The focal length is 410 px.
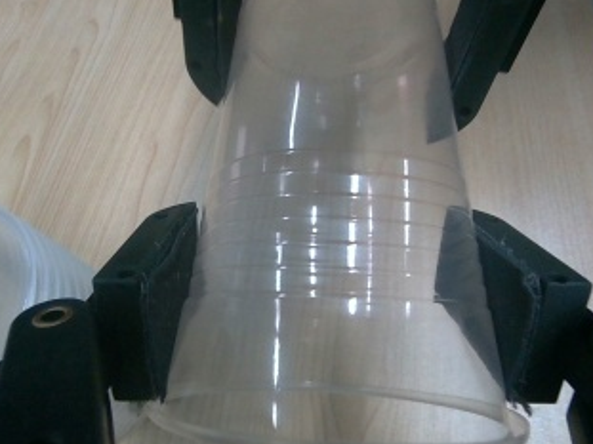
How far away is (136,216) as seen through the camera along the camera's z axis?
0.733ft

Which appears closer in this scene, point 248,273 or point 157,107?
point 248,273

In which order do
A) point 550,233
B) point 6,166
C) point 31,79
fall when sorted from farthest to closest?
point 31,79, point 6,166, point 550,233

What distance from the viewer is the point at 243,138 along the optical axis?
8.4 centimetres

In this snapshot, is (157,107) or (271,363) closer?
(271,363)

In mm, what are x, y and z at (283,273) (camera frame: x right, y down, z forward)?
(-2, 9, 71)

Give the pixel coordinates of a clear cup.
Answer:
(336, 277)

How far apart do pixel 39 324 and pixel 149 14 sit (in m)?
0.312

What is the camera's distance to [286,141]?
0.079 m

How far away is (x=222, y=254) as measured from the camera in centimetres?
7.8

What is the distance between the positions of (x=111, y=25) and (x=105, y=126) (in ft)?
0.345

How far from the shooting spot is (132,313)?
0.069 m

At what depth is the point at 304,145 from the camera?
7.8 centimetres

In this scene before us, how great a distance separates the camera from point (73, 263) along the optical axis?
0.445ft

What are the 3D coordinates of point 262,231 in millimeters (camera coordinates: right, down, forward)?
(-6, 2, 74)

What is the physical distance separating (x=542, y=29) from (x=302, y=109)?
247 mm

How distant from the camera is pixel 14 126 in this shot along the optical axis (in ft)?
0.884
